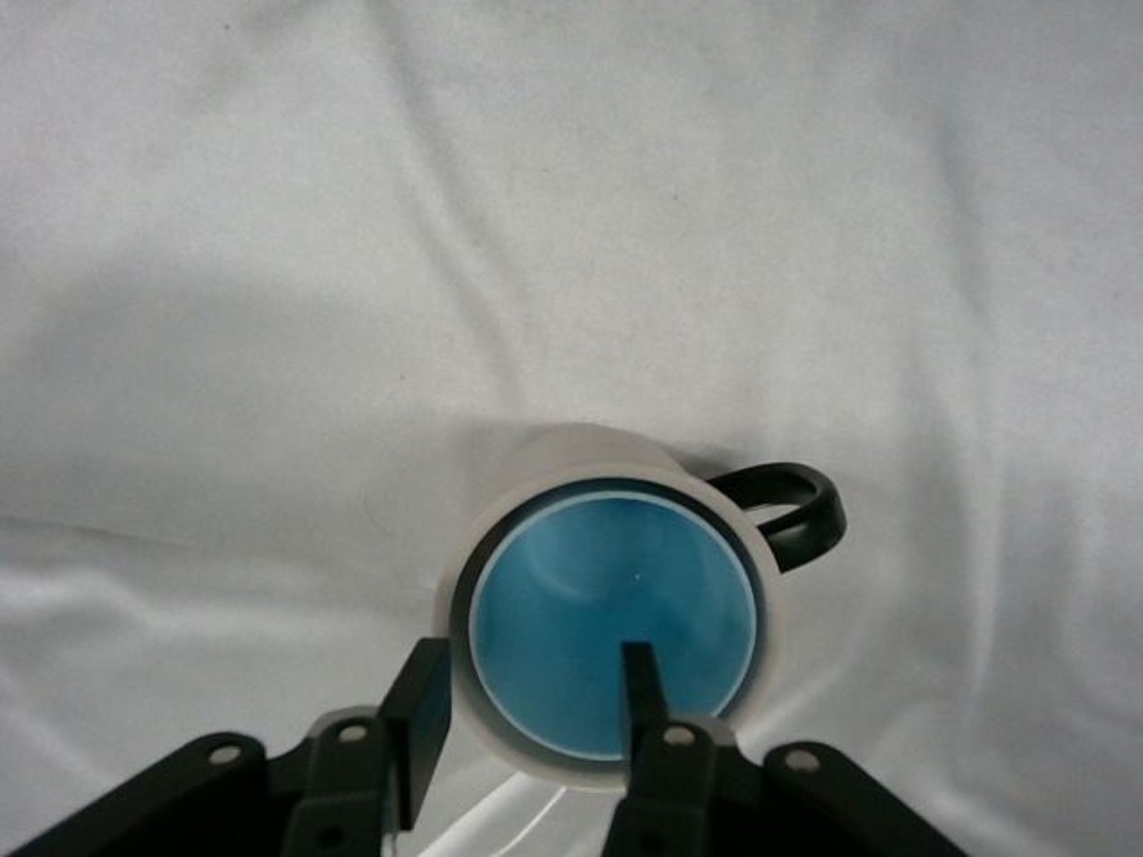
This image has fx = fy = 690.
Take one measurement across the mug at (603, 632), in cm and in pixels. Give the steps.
Real span ≈ 9.1 cm
Opposite edges: (532, 773), (684, 472)
Span in the image = sqrt((684 - 532)^2 + (773 - 472)^2) = 337 px
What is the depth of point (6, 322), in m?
0.24
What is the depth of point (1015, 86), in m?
0.24
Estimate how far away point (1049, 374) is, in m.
0.26
